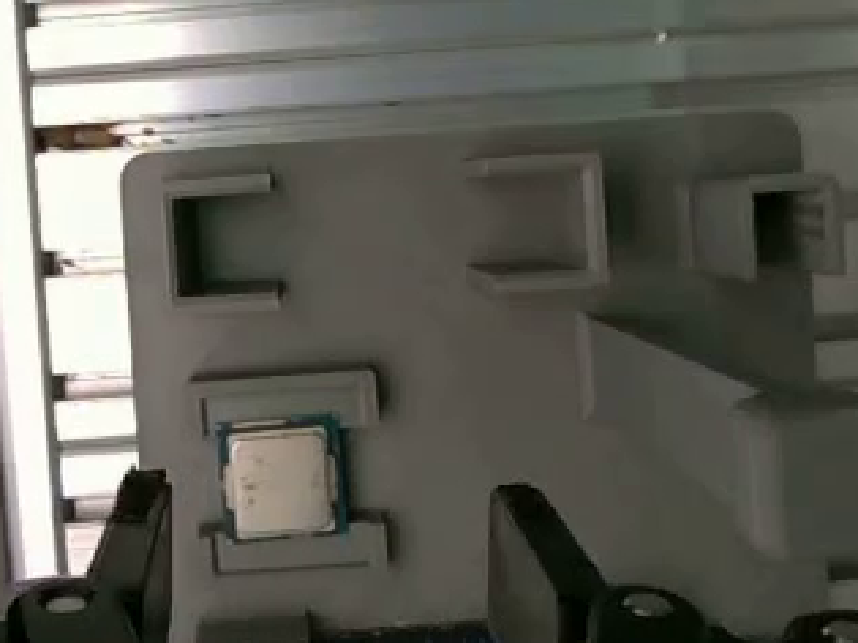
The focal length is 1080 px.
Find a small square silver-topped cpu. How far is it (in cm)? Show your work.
Position in the image: (276, 469)
Edges: (225, 484), (339, 474)
Size in the image = √((339 − 225)² + (484 − 474)²) = 114 px
Physical size ≈ 3.5 cm
Distance from the camera = focal length × physical size / size in the image = 1080 × 3.5 / 114 = 33.2 cm
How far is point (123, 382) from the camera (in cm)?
34.9
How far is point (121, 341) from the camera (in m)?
0.35
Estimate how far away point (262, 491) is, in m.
0.33
